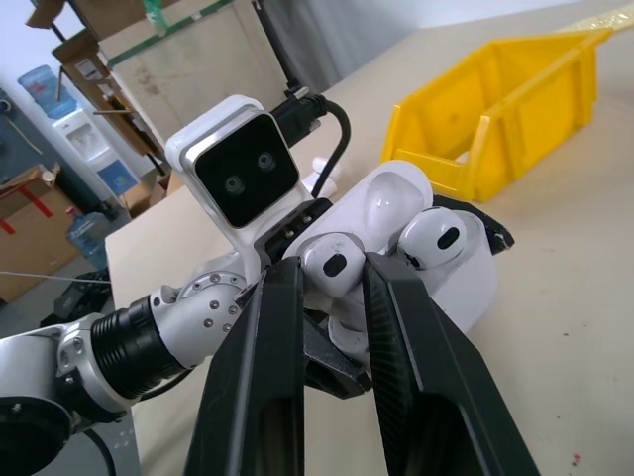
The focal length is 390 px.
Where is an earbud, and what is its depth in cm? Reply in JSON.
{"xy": [432, 240], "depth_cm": 11.9}
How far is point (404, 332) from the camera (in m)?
0.07
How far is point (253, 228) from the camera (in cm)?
18.7
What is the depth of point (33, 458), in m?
0.22
